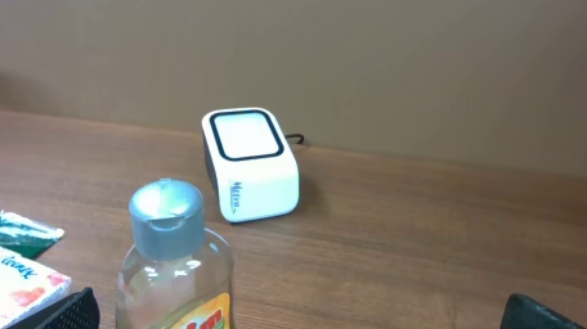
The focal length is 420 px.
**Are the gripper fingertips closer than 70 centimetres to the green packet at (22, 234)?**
yes

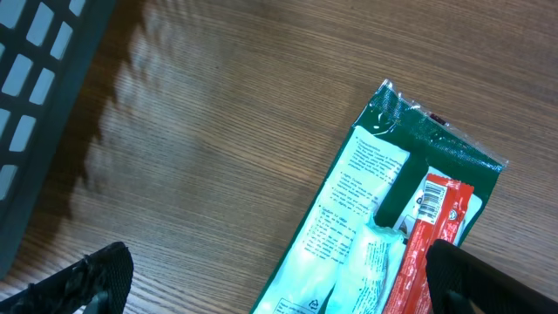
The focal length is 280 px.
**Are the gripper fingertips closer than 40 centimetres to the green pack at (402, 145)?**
yes

